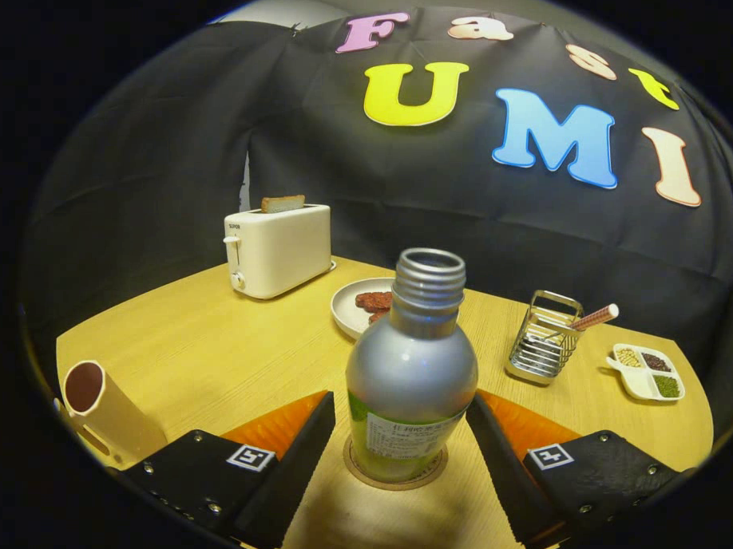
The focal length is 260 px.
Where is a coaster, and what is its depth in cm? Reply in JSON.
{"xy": [392, 479], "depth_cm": 15.2}
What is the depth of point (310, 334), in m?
0.355
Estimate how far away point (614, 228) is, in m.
0.440
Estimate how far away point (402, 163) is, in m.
0.600
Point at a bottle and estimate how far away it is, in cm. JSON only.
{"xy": [410, 371], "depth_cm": 9.4}
